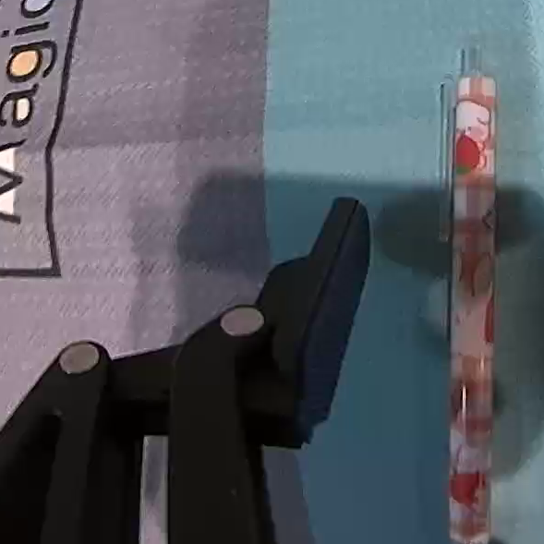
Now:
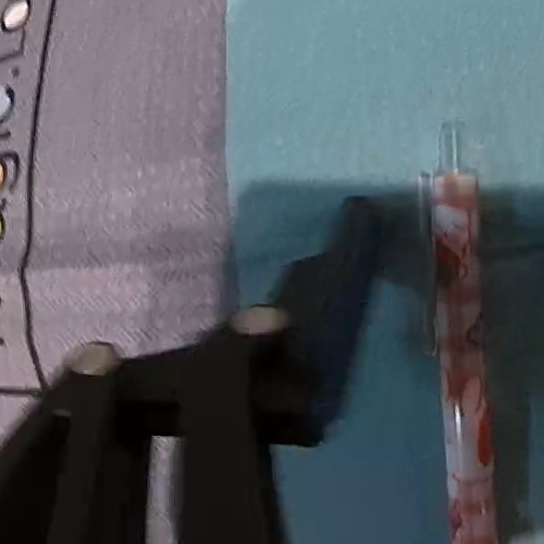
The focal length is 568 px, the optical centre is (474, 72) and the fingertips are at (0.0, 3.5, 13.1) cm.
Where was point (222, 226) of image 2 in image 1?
[256, 111]
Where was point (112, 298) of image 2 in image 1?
[139, 176]
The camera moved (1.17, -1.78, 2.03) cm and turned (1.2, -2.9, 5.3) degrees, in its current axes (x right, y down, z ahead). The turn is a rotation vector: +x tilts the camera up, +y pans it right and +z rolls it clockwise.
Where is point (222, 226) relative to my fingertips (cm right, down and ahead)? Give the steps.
Same point in image 1: (256, 111)
Lens distortion: too large to triangulate
Depth ~ 12.1 cm
Right of the camera ~ -5.9 cm
Down from the camera ~ 3.6 cm
From the fingertips = (right, down, depth) - fingertips = (-5.9, 3.6, 12.1) - (0.0, 3.5, 13.1) = (-5.9, 0.1, -1.0) cm
Would the fingertips close on that exact spot? no
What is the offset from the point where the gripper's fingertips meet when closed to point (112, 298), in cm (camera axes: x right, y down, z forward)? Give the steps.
Same point in image 1: (139, 176)
Lens distortion: too large to triangulate
Depth ~ 11.1 cm
Right of the camera ~ -8.9 cm
Down from the camera ~ 5.6 cm
From the fingertips = (right, down, depth) - fingertips = (-8.9, 5.6, 11.1) - (0.0, 3.5, 13.1) = (-8.9, 2.1, -2.0) cm
Would the fingertips close on that exact spot? no
